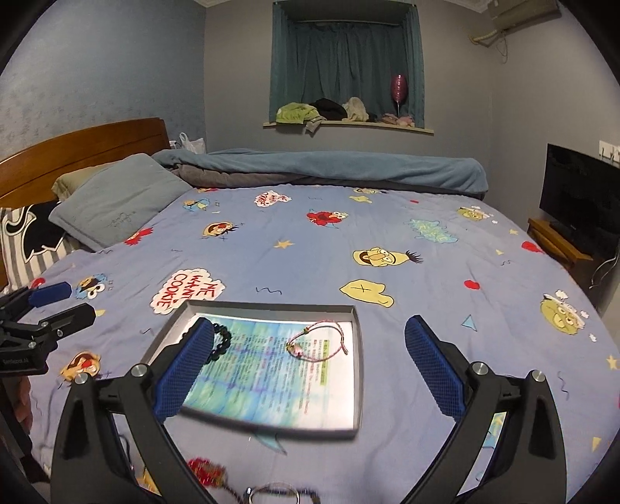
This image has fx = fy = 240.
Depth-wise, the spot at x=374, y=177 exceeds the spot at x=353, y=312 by 0.694 m.
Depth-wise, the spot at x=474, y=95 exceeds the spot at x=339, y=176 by 0.391 m.
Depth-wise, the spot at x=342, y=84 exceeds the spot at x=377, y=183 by 1.133 m.
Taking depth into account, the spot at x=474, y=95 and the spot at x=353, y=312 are 2.485 m apart.
